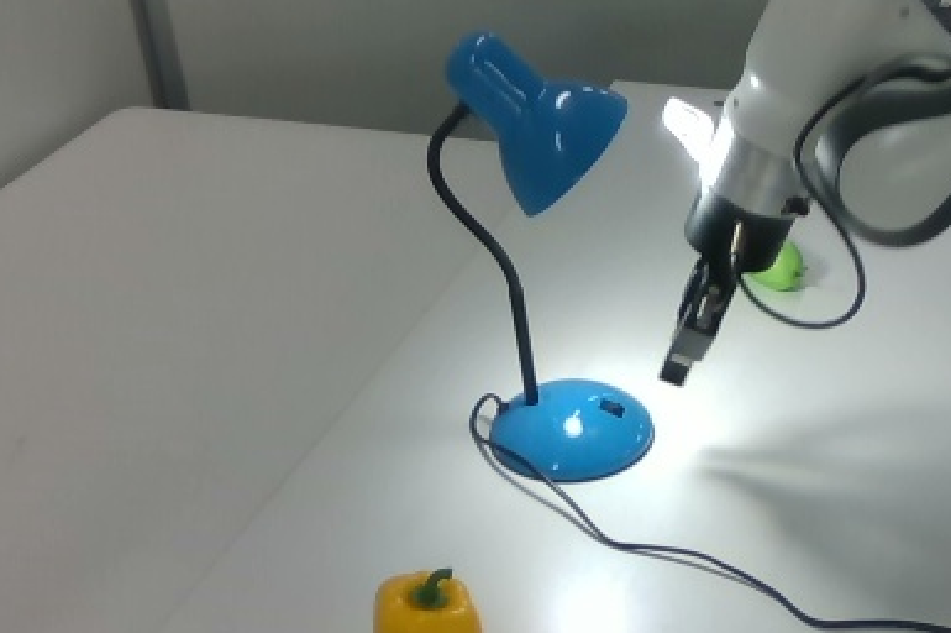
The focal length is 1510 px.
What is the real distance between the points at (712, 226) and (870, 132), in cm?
19.0
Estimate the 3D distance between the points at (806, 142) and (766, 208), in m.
0.057
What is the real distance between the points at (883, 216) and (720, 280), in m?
0.196
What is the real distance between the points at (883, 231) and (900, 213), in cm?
1.8
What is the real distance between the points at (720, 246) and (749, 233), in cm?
2.4
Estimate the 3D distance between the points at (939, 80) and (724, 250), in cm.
20.5
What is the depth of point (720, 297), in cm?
112.2
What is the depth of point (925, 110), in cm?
91.7
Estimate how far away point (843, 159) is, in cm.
94.3
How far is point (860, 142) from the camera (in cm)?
93.3
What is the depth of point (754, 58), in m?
1.024
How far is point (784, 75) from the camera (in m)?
1.007
